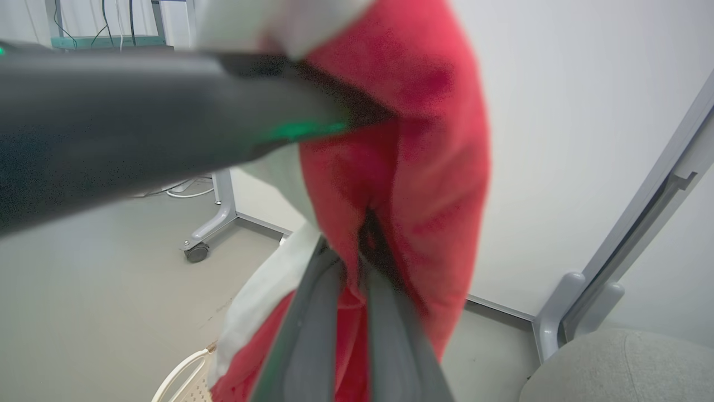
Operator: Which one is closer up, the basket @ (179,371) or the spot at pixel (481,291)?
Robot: the basket @ (179,371)
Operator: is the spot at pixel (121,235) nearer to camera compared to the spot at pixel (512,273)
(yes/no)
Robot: no
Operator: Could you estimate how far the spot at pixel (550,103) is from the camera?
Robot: 45.0 cm
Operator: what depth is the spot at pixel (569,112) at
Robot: 44.5 cm
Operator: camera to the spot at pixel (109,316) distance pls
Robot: 62.0 cm
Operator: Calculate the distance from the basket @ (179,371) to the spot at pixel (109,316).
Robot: 39.7 cm
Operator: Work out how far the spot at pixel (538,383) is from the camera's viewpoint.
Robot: 41.1 cm
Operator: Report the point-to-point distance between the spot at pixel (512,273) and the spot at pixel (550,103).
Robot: 37.6 cm
